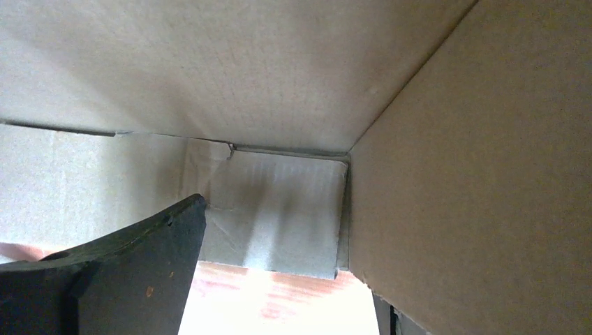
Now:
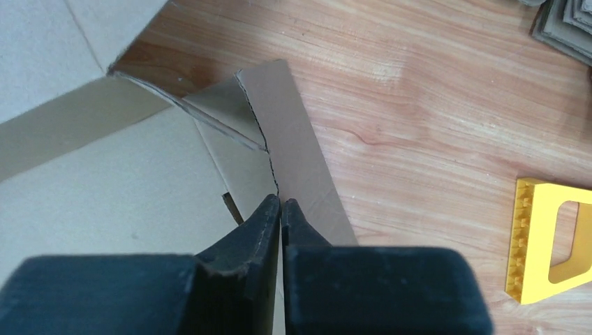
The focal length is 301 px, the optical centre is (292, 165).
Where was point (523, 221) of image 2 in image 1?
out of view
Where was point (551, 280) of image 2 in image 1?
out of view
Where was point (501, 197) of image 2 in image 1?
out of view
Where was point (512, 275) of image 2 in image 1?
out of view
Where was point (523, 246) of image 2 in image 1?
out of view
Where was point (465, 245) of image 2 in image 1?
out of view
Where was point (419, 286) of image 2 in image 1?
on the gripper
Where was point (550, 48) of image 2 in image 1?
out of view
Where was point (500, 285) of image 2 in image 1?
out of view
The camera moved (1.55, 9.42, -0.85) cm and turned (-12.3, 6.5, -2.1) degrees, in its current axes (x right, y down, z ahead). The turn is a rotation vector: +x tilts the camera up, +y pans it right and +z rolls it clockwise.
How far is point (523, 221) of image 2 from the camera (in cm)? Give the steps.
Match in image 1: out of view, so can't triangulate
Estimated depth ~ 21.5 cm
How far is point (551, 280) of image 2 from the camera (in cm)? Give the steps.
Match in image 1: out of view, so can't triangulate
Estimated depth ~ 22.4 cm
